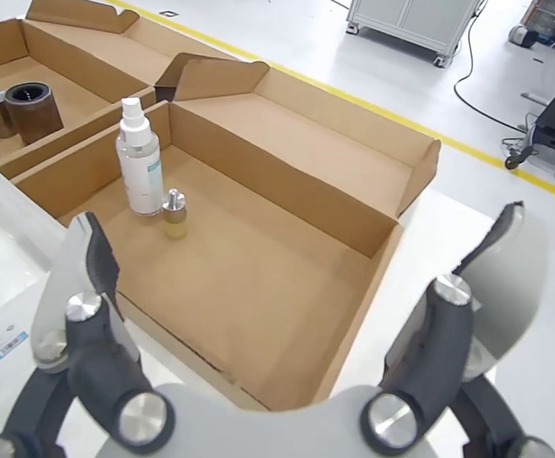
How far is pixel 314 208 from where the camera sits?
0.390m

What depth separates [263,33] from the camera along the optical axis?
87.95 inches

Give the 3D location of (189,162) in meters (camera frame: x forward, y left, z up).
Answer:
(0.441, 0.121, 0.089)

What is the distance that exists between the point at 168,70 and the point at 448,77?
2.442 meters

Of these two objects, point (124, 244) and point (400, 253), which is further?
point (400, 253)

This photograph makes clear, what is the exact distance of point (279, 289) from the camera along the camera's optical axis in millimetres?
348

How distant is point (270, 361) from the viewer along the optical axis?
0.304 m

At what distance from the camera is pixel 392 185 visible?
420mm

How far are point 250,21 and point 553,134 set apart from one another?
2.102 m

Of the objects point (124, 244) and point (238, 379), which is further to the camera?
point (124, 244)

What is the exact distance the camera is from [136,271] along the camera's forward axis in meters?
0.337

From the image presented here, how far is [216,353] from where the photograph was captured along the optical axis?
0.990ft

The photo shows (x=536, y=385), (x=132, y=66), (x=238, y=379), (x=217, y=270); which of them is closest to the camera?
(x=238, y=379)

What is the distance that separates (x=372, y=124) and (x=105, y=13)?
1.842ft

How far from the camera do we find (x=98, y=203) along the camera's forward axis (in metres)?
0.380

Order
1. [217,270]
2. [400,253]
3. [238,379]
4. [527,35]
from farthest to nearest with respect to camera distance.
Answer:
[527,35] > [400,253] > [217,270] > [238,379]

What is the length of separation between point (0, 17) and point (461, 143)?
282.0cm

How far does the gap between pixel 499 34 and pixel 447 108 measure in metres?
2.296

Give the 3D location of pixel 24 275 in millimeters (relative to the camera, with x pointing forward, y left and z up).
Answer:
(319, 241, -44)

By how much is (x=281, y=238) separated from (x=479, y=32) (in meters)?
4.044

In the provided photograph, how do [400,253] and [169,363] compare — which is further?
[400,253]

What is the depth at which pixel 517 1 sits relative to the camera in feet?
13.522

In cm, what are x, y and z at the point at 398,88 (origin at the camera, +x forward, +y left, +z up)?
(201.1, -76.0, 88.7)
